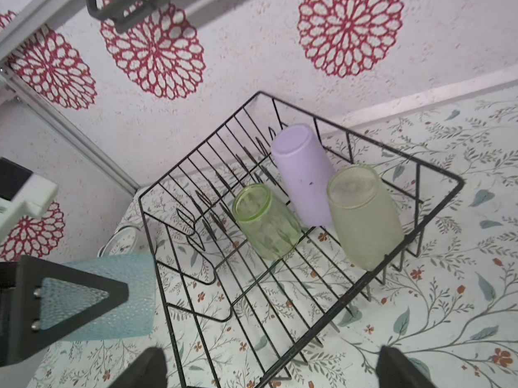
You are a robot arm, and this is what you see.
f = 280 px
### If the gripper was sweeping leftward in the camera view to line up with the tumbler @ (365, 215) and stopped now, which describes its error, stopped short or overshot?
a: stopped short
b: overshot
b: overshot

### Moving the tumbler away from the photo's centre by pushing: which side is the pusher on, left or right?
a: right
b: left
b: left

